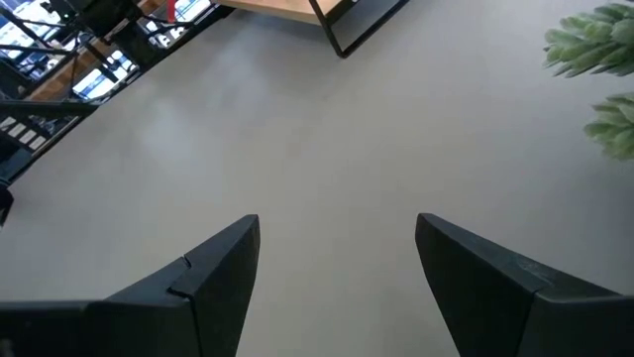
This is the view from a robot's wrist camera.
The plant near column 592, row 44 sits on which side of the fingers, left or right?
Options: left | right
right
